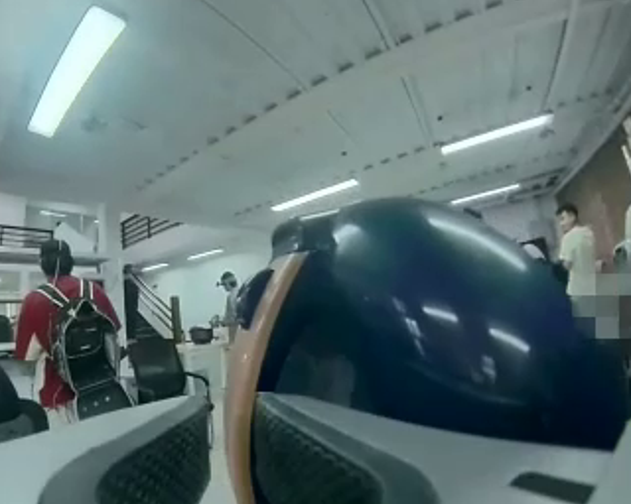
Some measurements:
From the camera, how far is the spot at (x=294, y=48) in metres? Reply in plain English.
The camera is separated from the spot at (x=294, y=48) by 1.86 meters.
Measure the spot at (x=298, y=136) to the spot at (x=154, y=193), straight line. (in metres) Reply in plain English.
distance from the spot at (x=298, y=136) to the spot at (x=154, y=193) is roughly 1.91 meters
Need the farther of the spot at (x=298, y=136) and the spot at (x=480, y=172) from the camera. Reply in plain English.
Of the spot at (x=298, y=136) and the spot at (x=480, y=172), the one farther from the camera is the spot at (x=480, y=172).
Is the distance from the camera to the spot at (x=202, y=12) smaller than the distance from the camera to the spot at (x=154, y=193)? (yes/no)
yes
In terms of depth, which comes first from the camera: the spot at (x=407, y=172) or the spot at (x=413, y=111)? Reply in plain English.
Weighing the spot at (x=407, y=172) against the spot at (x=413, y=111) for camera distance, the nearer is the spot at (x=413, y=111).
